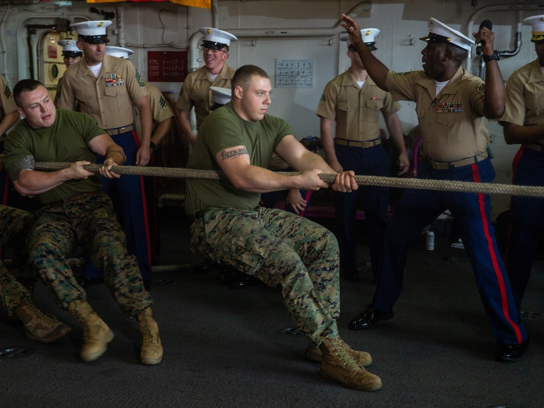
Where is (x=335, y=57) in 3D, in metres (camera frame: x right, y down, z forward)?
(0.64, -1.48, 5.89)

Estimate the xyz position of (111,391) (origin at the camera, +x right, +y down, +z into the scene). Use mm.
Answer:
(-728, 847, 2673)

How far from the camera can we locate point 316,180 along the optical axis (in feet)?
9.13

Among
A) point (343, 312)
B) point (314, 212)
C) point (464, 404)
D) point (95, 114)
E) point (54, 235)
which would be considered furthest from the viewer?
point (314, 212)

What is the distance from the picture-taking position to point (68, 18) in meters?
6.39

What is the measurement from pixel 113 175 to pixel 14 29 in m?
4.28

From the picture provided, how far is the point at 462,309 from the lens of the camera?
3.71 meters

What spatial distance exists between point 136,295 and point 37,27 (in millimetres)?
4745

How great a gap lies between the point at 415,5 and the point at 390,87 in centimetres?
257

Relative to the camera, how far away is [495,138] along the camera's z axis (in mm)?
5654

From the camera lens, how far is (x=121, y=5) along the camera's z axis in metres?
6.34

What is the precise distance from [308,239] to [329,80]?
3.41 meters

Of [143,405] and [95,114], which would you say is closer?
[143,405]

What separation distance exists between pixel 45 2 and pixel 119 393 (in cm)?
516

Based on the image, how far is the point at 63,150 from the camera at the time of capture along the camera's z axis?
3491 mm

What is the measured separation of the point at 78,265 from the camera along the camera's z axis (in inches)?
182

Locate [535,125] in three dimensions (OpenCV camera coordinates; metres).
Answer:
(1.42, -0.42, 3.14)

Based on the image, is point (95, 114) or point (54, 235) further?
point (95, 114)

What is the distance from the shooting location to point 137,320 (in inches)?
120

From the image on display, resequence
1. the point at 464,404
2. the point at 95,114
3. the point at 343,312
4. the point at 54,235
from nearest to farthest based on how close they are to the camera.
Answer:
the point at 464,404, the point at 54,235, the point at 343,312, the point at 95,114

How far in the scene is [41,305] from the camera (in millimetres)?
3834

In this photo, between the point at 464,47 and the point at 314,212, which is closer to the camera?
the point at 464,47

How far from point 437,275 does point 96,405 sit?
9.26ft
